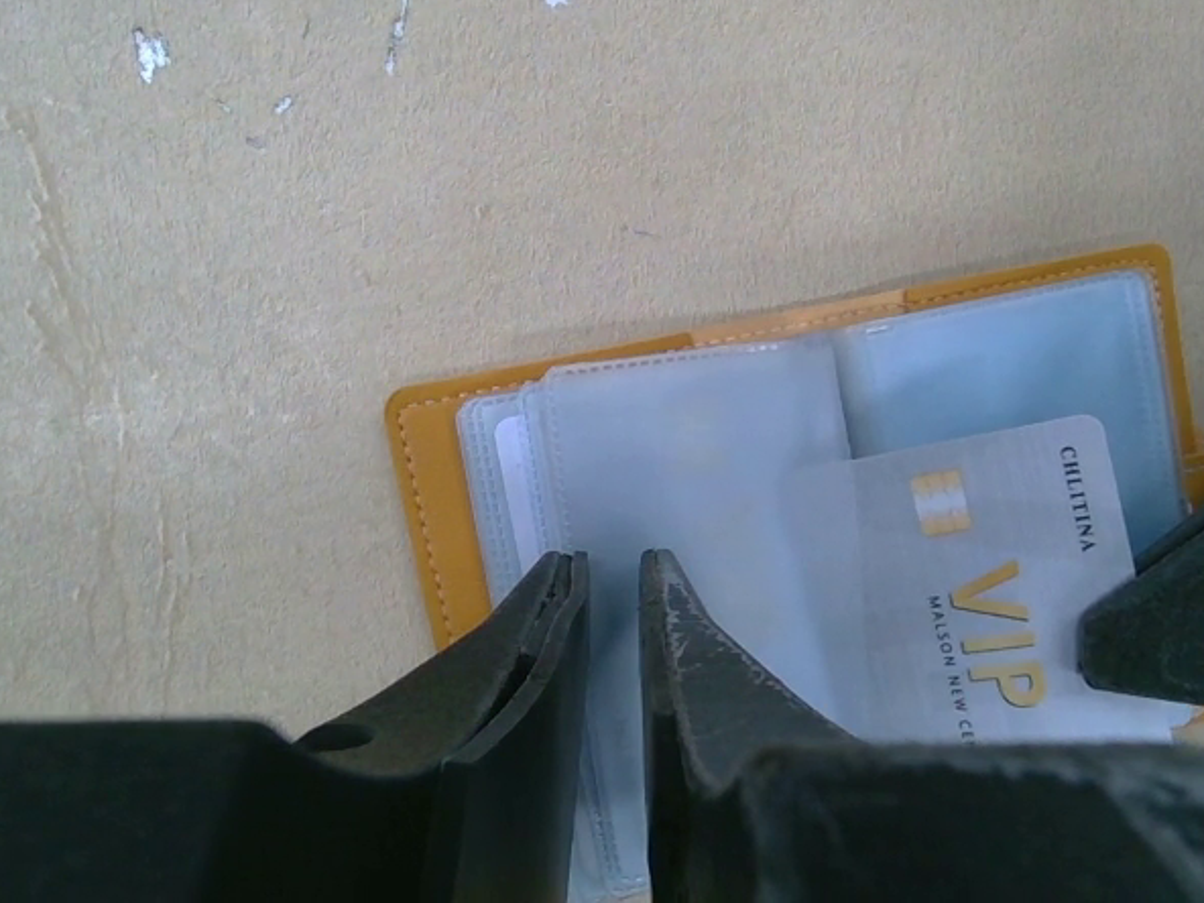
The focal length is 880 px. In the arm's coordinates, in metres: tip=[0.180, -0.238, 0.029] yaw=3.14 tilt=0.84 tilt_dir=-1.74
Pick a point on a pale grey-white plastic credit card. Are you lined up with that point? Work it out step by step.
Pale grey-white plastic credit card: pixel (985, 578)
Spot straight below the gripper: (598, 554)
Offset right in the picture: about 0.062 m
Offset up in the picture: about -0.001 m
Picture right, in the arm's axes = (cos(yaw), sin(yaw)) = (cos(3.14), sin(3.14)) = (-1.000, 0.002)
Picture up, in the arm's axes = (-sin(yaw), cos(yaw)) = (-0.002, -1.000)
Move = offset right * picture right + offset up * picture up = 0.062 * (-1.000, 0.002) + (-0.001) * (-0.002, -1.000) = (-0.062, 0.001) m
New position = tip + move = (0.180, -0.238) + (-0.062, 0.001) = (0.118, -0.237) m
Length of the move = sqrt((-0.062)^2 + 0.001^2) = 0.062 m
Lined up (within 0.02 m)? 0.062 >= 0.02, so no
